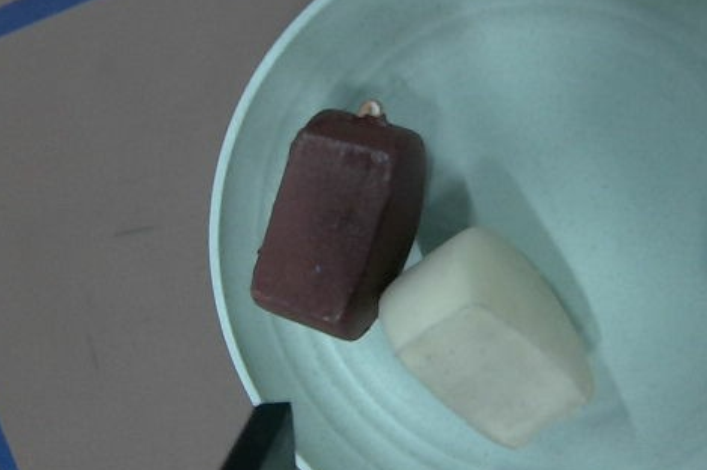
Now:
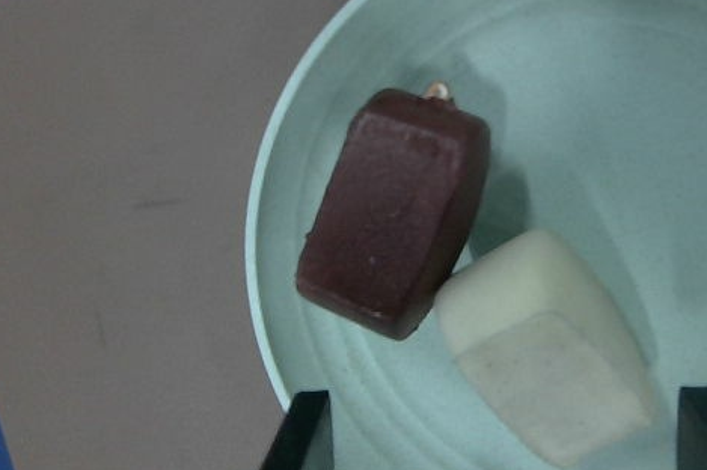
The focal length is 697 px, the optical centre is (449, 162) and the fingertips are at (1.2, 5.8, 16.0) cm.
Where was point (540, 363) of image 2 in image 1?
[474, 352]
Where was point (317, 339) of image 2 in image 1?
[287, 346]
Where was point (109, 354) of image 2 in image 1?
[102, 375]
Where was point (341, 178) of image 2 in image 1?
[285, 196]
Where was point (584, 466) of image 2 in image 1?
[541, 445]
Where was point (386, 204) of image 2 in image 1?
[327, 216]
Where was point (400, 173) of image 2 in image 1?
[337, 188]
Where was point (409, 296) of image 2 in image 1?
[354, 299]
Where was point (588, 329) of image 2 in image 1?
[516, 318]
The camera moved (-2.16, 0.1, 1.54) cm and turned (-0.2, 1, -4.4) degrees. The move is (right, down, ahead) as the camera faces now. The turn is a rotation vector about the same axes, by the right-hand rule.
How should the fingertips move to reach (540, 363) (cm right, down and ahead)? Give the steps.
Match in image 1: (474, 352)
Lens distortion: small
Without the rotation = (474, 352) rotated by (0.2, -1, 4.4) degrees = (447, 350)
Parallax in x = 447 − 540 = -93 px
Pixels from centre = 447 − 449 = -2 px
Depth = (focal length × move right − pixels from centre × move ahead) ÷ parallax = (697 × (-2.16) − (-2) × 1.54) ÷ (-93) = (-1505.52 − (-3.08)) ÷ (-93) = -1502.44 ÷ (-93) = 16.2 cm
Right of the camera = (x − centre x) × depth ÷ focal length = (540 − 449) × 16.2 ÷ 697 = 2.1 cm
Down from the camera = (y − centre y) × depth ÷ focal length = (363 − 162) × 16.2 ÷ 697 = 4.7 cm
From the fingertips = (right, down, depth) − fingertips = (2.1, 4.7, 16.2) − (1.2, 5.8, 16.0) = (0.9, -1.1, 0.2) cm
Is that point where the fingertips would close? maybe
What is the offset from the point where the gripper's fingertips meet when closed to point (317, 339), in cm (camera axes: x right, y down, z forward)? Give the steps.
Match in image 1: (287, 346)
Lens distortion: small
Without the rotation = (287, 346) rotated by (0.2, -1, 4.4) degrees = (261, 331)
Parallax in x = 261 − 317 = -56 px
Pixels from centre = 261 − 449 = -188 px
Depth = (focal length × move right − pixels from centre × move ahead) ÷ parallax = (697 × (-2.16) − (-188) × 1.54) ÷ (-56) = (-1505.52 − (-289.52)) ÷ (-56) = -1216 ÷ (-56) = 21.7 cm
Right of the camera = (x − centre x) × depth ÷ focal length = (317 − 449) × 21.7 ÷ 697 = -4.1 cm
Down from the camera = (y − centre y) × depth ÷ focal length = (339 − 162) × 21.7 ÷ 697 = 5.5 cm
From the fingertips = (right, down, depth) − fingertips = (-4.1, 5.5, 21.7) − (1.2, 5.8, 16.0) = (-5.3, -0.3, 5.7) cm
Is that point where the fingertips would close? no
